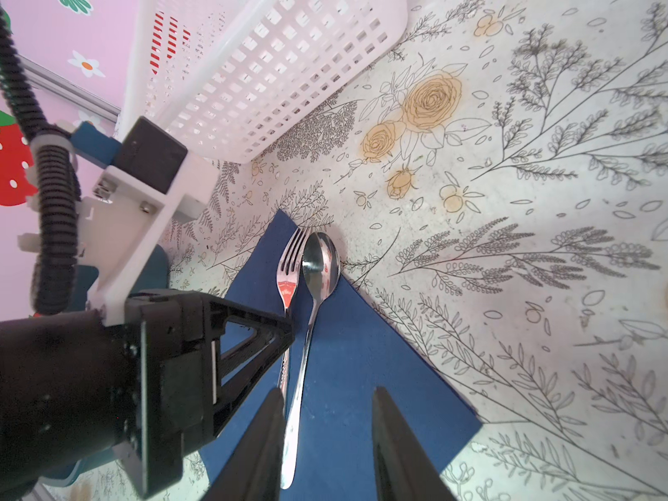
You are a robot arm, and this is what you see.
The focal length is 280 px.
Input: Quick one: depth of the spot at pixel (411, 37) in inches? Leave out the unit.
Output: 8.3
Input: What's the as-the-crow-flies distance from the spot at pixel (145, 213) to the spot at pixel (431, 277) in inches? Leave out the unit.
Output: 6.2
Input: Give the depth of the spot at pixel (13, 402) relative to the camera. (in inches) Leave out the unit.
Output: 3.5
